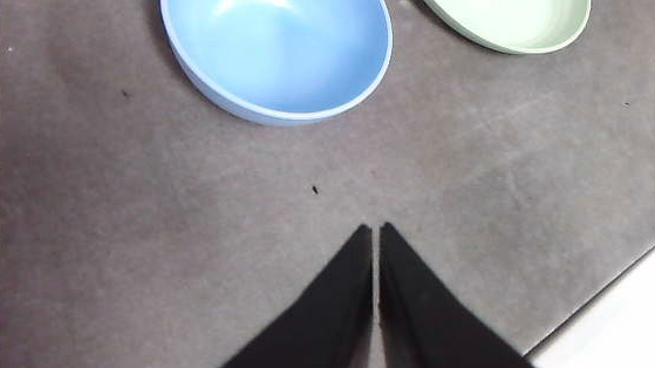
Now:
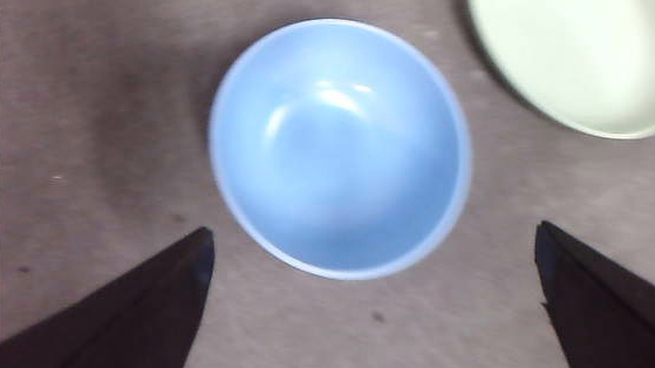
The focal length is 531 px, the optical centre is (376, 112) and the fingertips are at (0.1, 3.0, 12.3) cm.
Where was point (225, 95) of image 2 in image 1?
out of view
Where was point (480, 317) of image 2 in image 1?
[409, 195]
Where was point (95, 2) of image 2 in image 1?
out of view
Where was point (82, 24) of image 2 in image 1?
out of view
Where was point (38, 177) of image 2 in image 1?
out of view
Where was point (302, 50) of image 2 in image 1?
out of view
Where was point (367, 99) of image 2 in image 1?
out of view
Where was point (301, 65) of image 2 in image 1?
out of view
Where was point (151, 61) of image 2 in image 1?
out of view
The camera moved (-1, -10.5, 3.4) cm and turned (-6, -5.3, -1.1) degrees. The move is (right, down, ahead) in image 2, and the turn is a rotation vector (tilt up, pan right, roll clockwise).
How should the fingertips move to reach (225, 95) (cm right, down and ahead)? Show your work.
In image 1: out of view, so can't triangulate
Estimated depth ≈ 26.2 cm
Right of the camera = (x − centre x) × depth ÷ focal length = (225 − 376) × 26.2 ÷ 531 = -7.5 cm
Down from the camera = (y − centre y) × depth ÷ focal length = (95 − 112) × 26.2 ÷ 531 = -0.8 cm
Offset = (right, down, depth) − fingertips = (-7.5, -0.8, 26.2) − (0.1, 3.0, 12.3) = (-7.6, -3.8, 13.9) cm
Between the fingers? no
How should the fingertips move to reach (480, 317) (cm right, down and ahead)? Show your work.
In image 1: (409, 195)
Lens distortion: small
Corrected for the turn = (409, 195) rotated by (6, 5.3, 1.1) degrees = (457, 140)
Disparity in y = 140 − 317 = -177 px
Pixels from centre = 140 − 112 = 28 px
Depth = (focal length × move down − pixels from centre × move ahead) ÷ disparity = (531 × (-10.5) − 28 × 3.4) ÷ (-177) = (-5575.5 − 95.2) ÷ (-177) = -5670.7 ÷ (-177) = 32.0 cm
Right of the camera = (x − centre x) × depth ÷ focal length = (480 − 376) × 32.0 ÷ 531 = 6.3 cm
Down from the camera = (y − centre y) × depth ÷ focal length = (317 − 112) × 32.0 ÷ 531 = 12.4 cm
Offset = (right, down, depth) − fingertips = (6.3, 12.4, 32.0) − (0.1, 3.0, 12.3) = (6.2, 9.4, 19.7) cm
Between the fingers? no
